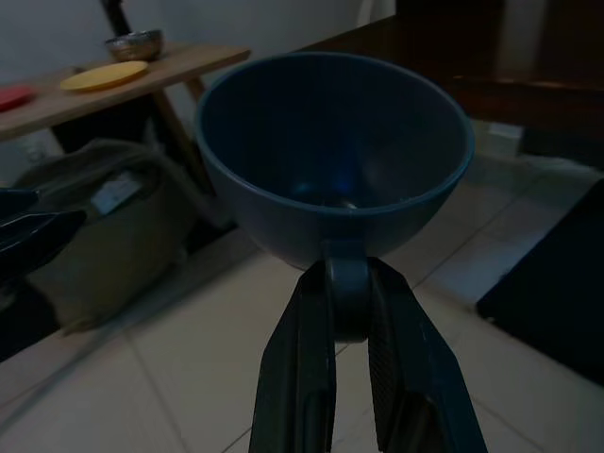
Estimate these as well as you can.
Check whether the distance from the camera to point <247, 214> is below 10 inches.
Yes.
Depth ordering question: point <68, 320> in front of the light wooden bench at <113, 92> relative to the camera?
No.
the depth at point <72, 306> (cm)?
The depth is 105.0 centimeters.
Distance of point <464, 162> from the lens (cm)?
Roughly 11.3 centimeters.
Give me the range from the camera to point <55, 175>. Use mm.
I'd estimate 1110 millimeters.
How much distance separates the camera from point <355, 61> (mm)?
Depth: 151 millimeters.
